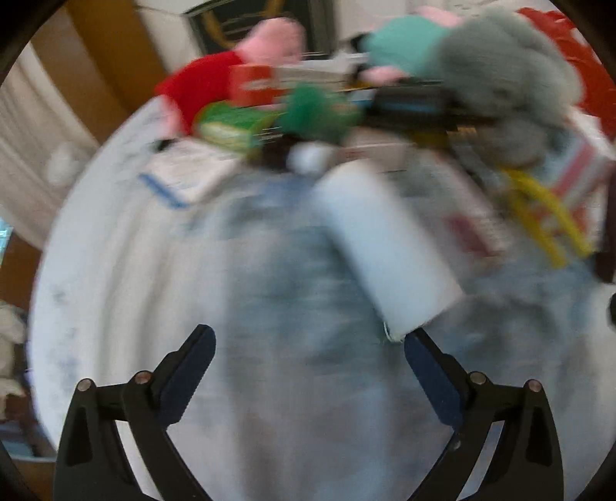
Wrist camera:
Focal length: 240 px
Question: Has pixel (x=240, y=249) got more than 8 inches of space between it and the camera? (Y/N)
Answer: N

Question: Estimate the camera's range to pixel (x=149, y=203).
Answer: 7.9 inches

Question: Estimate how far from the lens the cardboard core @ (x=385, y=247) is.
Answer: 4.4 inches

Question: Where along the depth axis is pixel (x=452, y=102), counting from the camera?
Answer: 4.2 inches

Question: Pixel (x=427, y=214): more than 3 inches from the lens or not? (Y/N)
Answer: Y

